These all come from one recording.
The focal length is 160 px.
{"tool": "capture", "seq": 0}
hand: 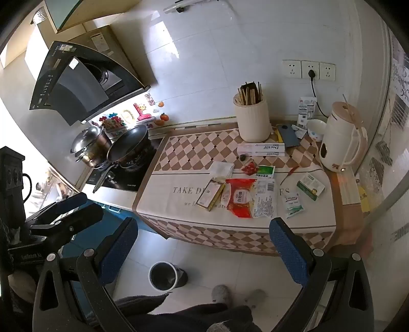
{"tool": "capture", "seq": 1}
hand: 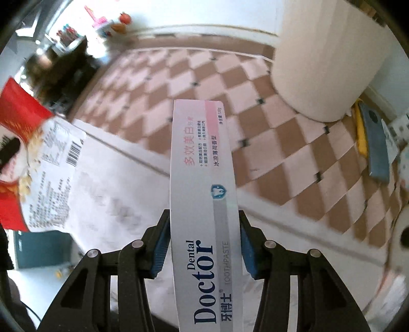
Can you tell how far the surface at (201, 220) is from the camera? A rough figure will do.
It's about 10 centimetres away.

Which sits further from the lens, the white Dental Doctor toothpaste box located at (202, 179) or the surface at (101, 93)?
Probably the surface at (101, 93).

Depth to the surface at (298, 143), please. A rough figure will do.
I'd estimate 22 centimetres.

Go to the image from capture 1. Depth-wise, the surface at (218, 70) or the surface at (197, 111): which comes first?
Closer: the surface at (197, 111)

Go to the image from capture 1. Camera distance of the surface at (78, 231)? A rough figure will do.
The depth is 24 centimetres.

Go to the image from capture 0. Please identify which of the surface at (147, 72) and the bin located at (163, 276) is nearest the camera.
The surface at (147, 72) sits closer.

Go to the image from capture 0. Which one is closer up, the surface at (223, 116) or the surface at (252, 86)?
The surface at (252, 86).

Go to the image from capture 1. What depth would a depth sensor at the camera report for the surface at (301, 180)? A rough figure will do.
It's roughly 20 centimetres from the lens.

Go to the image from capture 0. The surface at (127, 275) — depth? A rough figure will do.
Depth: 112 centimetres.

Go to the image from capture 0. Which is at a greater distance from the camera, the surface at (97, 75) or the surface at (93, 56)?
It's the surface at (97, 75).

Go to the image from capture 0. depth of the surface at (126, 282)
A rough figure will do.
It's roughly 107 centimetres from the lens.

